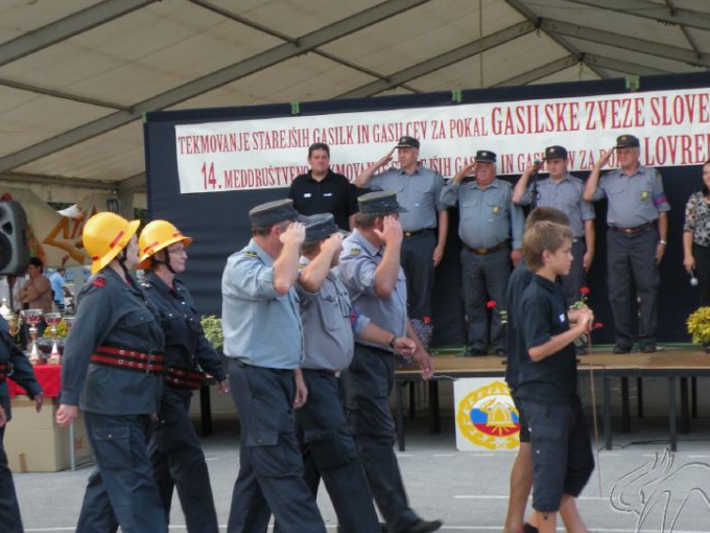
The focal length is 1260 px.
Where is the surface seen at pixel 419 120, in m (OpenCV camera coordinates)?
(0.60, -1.37, 11.90)

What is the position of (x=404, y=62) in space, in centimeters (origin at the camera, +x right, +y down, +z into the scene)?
(89, -366, 2276)

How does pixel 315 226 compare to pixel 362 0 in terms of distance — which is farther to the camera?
pixel 362 0

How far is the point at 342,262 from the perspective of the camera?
23.2ft

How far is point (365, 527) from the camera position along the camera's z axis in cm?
649

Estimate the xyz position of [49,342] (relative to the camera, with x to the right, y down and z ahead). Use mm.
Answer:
(-2651, 657, 10952)

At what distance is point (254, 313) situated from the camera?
6139 millimetres

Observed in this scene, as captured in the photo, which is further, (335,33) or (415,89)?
(415,89)

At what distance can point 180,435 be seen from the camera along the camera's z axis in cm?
687

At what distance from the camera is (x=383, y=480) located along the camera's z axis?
276 inches

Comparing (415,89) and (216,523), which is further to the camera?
(415,89)

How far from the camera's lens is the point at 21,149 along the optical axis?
20097 mm

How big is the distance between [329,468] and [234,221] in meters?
6.09

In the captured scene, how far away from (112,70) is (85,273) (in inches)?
197

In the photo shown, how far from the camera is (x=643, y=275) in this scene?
436 inches

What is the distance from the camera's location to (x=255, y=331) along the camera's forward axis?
6.11 m

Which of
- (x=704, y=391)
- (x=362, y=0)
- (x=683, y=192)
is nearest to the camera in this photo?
(x=683, y=192)

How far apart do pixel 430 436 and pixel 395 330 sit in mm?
4800

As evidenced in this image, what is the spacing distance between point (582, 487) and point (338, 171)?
6.38 meters

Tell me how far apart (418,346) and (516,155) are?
4995 millimetres

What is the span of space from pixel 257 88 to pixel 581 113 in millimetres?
10282

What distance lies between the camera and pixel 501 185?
1145cm

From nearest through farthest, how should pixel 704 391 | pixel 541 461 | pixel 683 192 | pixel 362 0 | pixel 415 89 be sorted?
pixel 541 461, pixel 683 192, pixel 704 391, pixel 362 0, pixel 415 89
